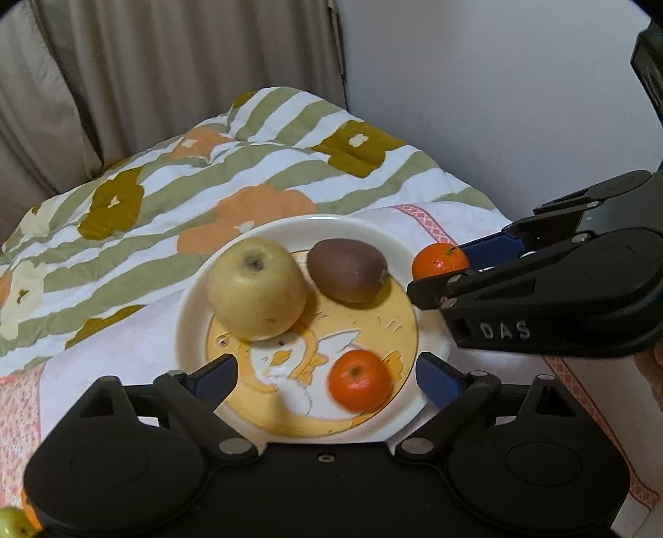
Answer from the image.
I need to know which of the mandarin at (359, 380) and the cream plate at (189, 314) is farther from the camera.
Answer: The cream plate.
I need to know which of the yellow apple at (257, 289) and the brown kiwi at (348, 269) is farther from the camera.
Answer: The brown kiwi.
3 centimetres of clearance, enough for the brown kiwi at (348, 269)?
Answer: No.
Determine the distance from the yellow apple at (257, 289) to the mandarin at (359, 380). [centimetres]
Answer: 8.4 centimetres.
